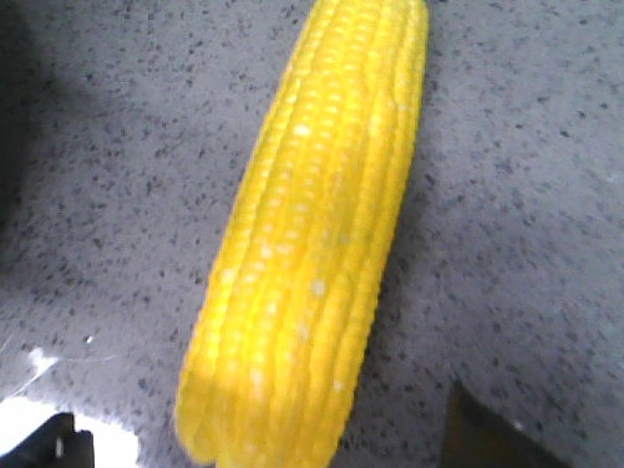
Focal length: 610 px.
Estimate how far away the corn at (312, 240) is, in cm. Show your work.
Physical span ≈ 4.7 cm
Opposite edges: (230, 220), (386, 258)
Span in pixels = √((386 - 230)² + (258 - 220)²) = 161 px
Distance = focal length × physical span / span in pixels = 610 × 4.7 / 161 = 17.8 cm
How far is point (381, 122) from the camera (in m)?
0.178
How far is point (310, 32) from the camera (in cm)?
18.9
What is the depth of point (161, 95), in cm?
22.3
